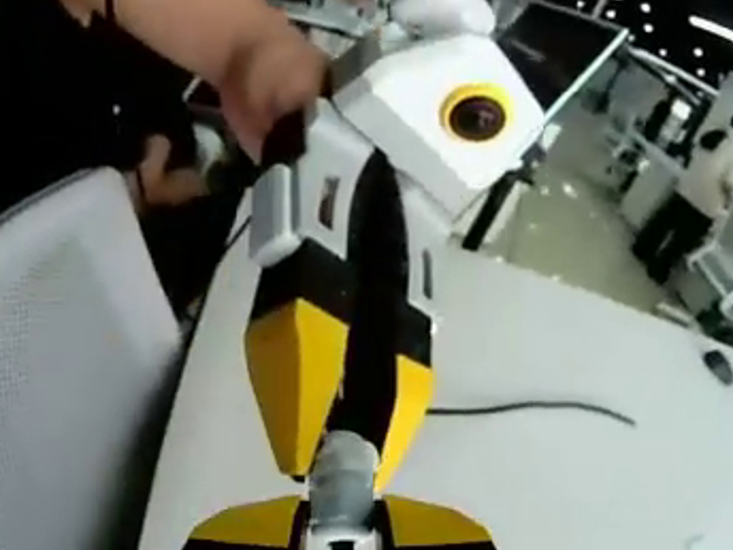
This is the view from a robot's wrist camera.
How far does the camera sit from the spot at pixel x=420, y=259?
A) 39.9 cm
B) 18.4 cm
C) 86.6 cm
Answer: B
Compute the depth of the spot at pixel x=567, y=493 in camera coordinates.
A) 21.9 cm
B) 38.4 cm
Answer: B
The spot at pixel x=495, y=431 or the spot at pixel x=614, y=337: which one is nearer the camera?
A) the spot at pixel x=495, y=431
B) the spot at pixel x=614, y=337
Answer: A
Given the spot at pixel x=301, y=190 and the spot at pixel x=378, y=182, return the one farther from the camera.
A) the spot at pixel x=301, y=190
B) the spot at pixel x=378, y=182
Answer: B
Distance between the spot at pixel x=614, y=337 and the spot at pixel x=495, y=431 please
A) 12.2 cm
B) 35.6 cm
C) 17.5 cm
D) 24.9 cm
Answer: B
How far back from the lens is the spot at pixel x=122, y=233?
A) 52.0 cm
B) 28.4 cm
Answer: B
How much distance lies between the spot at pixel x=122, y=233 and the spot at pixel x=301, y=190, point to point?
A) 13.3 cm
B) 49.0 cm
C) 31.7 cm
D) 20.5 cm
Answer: D
